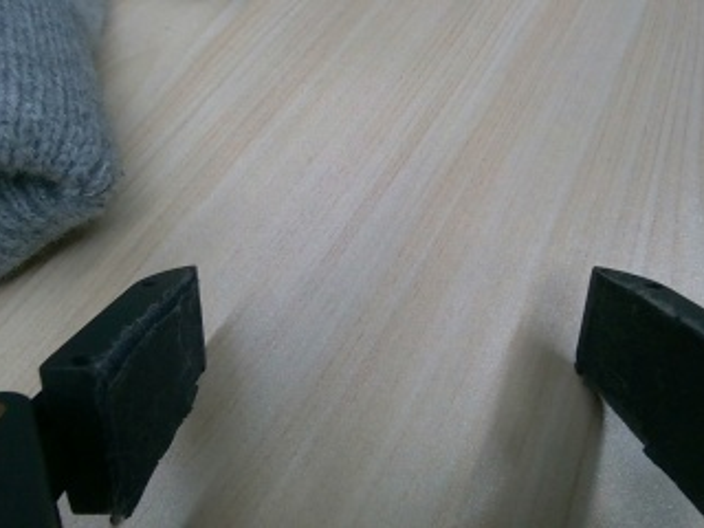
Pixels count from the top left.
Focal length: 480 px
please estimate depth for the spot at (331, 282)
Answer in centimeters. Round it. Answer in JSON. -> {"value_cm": 12}
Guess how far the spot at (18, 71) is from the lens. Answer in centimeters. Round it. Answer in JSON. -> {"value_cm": 9}
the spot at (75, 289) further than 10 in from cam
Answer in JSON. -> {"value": false}
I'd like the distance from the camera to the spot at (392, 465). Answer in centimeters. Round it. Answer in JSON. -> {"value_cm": 10}
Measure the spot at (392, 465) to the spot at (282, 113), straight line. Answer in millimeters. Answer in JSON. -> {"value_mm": 100}
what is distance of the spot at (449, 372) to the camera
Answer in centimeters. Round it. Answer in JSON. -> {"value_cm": 11}
